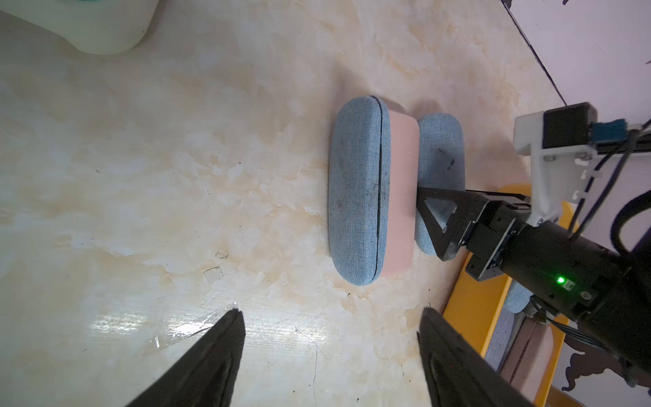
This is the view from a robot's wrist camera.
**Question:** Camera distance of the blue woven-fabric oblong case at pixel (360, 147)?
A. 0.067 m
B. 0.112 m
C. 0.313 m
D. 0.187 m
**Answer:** D.

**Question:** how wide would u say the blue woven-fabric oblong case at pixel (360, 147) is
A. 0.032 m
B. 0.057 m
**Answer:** B.

